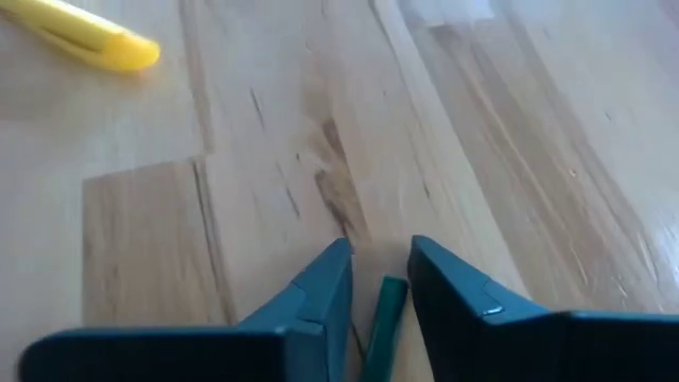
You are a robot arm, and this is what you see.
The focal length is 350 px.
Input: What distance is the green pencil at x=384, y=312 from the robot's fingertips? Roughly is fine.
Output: Close to 1 in.
